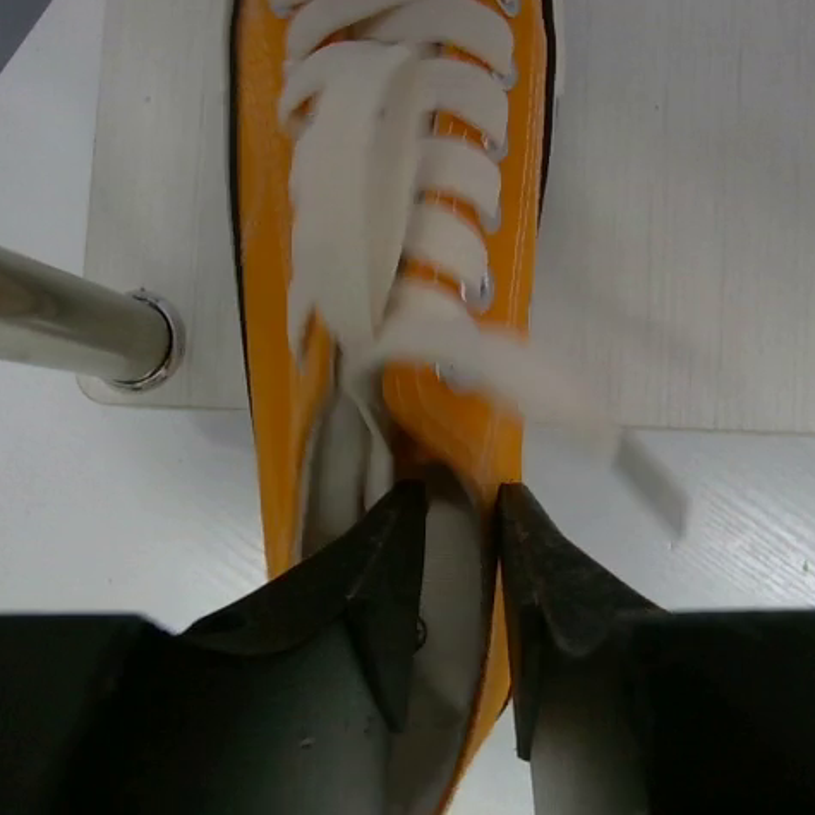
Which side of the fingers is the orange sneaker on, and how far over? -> Left by 11 mm
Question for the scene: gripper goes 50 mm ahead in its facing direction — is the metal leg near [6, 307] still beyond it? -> No
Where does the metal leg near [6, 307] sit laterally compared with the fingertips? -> Left by 96 mm
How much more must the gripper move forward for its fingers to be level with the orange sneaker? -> 45 mm
